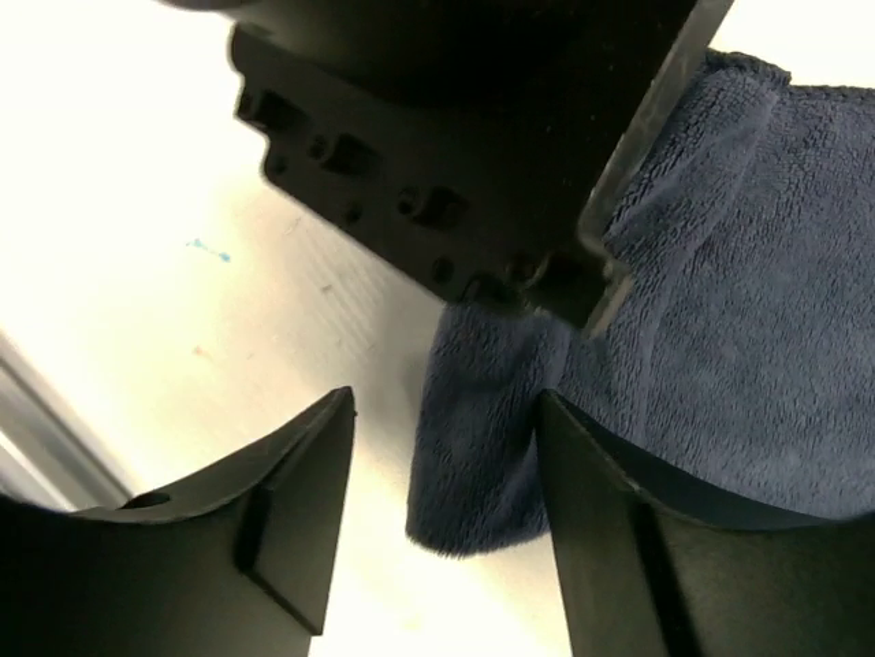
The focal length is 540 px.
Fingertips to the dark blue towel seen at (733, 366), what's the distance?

10.2 cm

